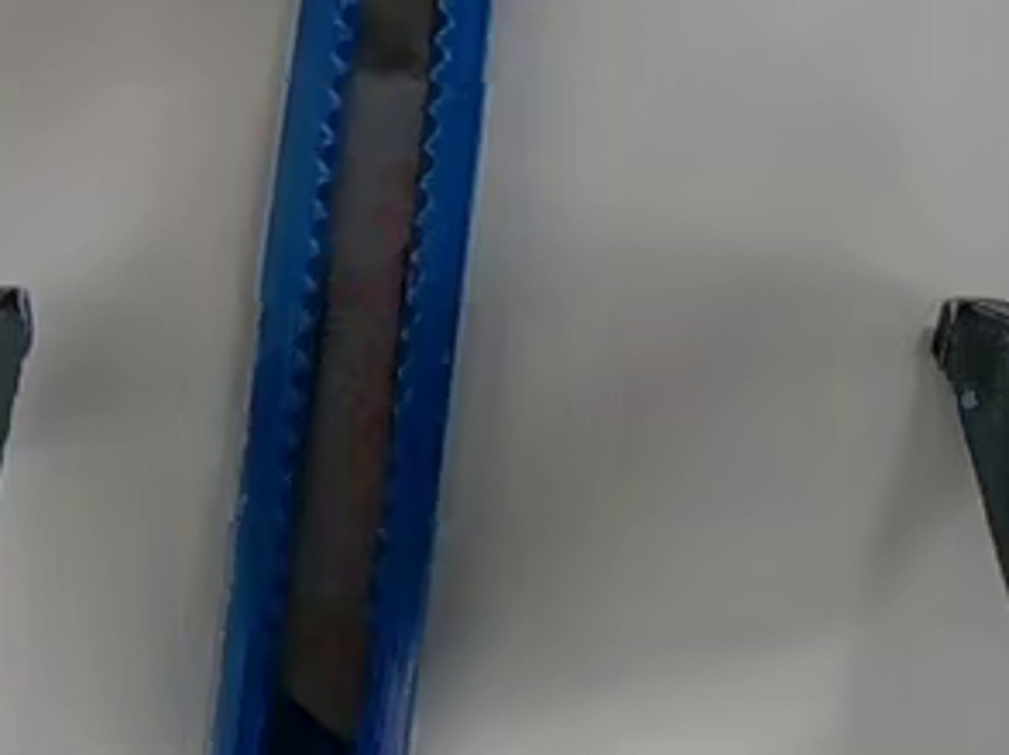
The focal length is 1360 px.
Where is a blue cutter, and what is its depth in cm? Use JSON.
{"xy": [365, 265], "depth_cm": 10.3}
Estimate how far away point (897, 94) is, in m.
0.104
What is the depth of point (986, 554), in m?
0.099
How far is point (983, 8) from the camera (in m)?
0.105
